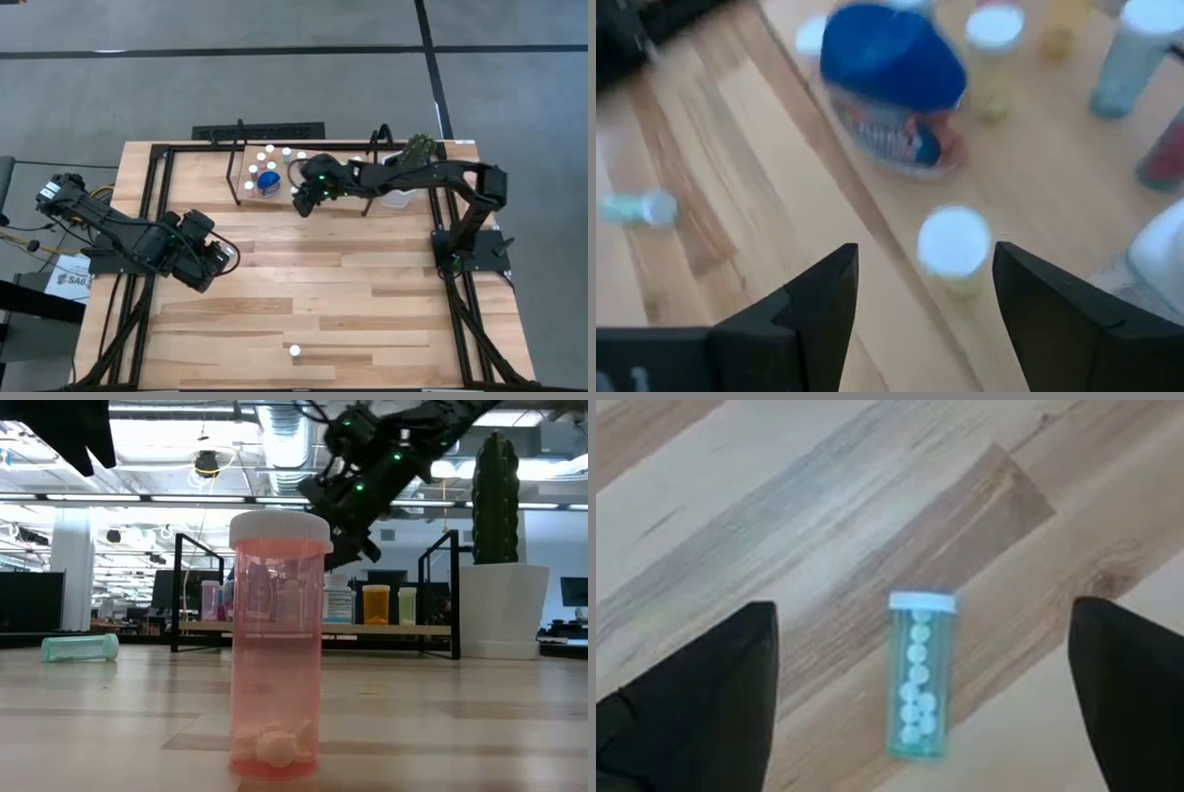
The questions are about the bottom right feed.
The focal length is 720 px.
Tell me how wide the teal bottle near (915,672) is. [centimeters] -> About 2.5 cm
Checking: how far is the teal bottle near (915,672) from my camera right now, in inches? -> About 11.2 in
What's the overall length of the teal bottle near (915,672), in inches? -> About 2.6 in
